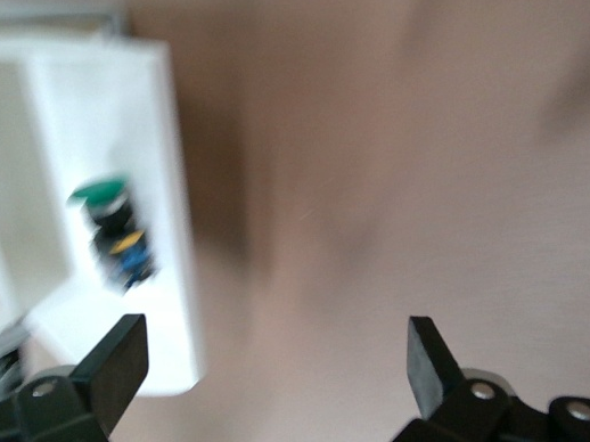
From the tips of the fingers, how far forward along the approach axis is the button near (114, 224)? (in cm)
Roughly 18.0 cm ahead of the tips.
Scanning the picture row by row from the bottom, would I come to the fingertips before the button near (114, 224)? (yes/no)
Yes.
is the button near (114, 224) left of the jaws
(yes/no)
Yes.
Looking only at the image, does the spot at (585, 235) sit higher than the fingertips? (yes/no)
Yes.
